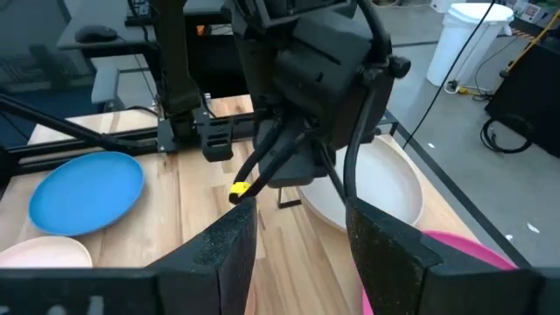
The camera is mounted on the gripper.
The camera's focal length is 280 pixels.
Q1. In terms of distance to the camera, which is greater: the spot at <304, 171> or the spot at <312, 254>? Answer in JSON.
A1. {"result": "spot at <312, 254>"}

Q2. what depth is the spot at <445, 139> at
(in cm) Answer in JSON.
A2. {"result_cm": 210.7}

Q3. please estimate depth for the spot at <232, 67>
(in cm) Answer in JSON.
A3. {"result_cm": 150.1}

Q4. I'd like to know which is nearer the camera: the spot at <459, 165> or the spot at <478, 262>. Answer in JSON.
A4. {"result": "spot at <478, 262>"}

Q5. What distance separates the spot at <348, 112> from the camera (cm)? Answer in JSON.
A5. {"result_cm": 19.2}

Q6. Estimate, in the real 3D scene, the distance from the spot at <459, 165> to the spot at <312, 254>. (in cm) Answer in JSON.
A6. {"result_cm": 184.9}

